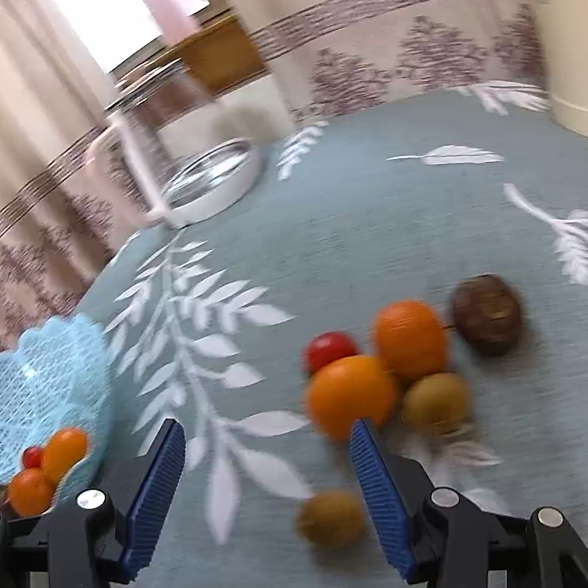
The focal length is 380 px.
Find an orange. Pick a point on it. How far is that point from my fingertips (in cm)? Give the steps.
Where the fingertips would meet: pixel (271, 433), depth ≈ 12.9 cm
Orange: pixel (354, 388), depth ≈ 15.7 cm
Forward = object depth - fingertip depth = 15.7 - 12.9 = 2.8 cm
Right of the fingertips ≈ 3.6 cm
Down from the fingertips ≈ -1.1 cm
Straight-line distance = √(forward² + right² + down²) = √(2.8² + 3.6² + (-1.1)²) = 4.7 cm
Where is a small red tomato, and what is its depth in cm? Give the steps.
Position in the image: (326, 347)
Edge pixels: (304, 360), (351, 338)
Apparent size = √((351 - 304)² + (360 - 338)²) = 52 px
Actual size ≈ 2.7 cm
Distance = focal length × actual size / apparent size = 380 × 2.7 / 52 = 19.7 cm
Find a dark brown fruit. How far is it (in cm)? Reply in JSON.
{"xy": [485, 308], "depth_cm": 15.7}
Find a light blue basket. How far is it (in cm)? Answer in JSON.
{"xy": [39, 388], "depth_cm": 31.2}
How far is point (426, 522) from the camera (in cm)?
6.7
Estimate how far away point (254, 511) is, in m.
0.171
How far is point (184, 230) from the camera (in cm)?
44.7
